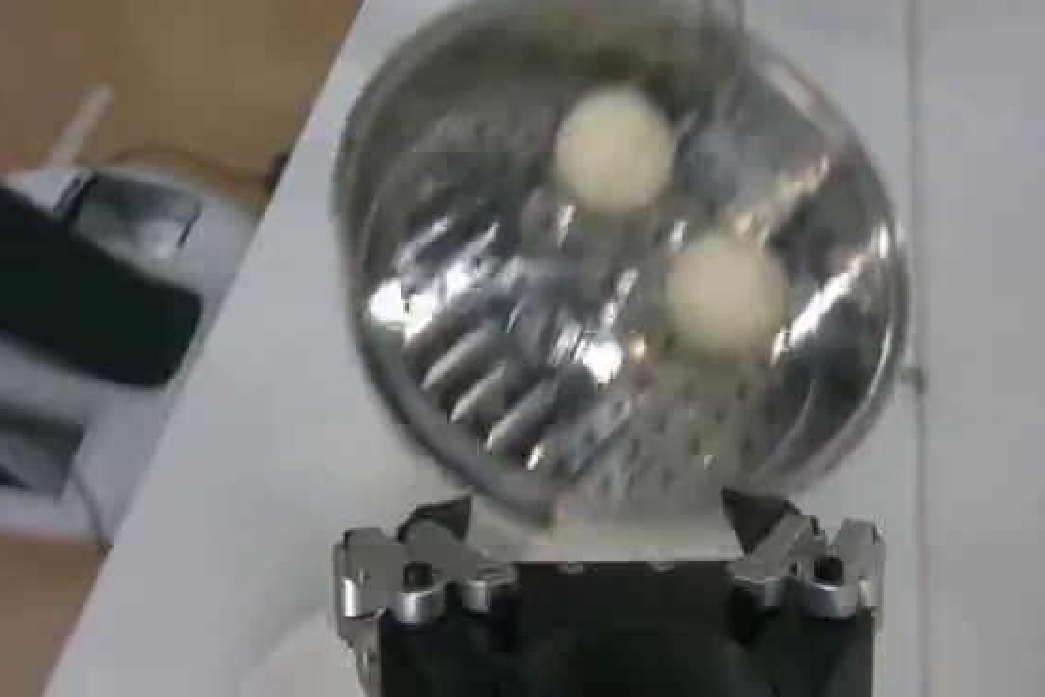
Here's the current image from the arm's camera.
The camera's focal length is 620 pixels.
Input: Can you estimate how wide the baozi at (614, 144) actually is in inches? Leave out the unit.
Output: 3
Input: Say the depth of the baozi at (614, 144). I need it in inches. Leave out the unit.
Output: 14
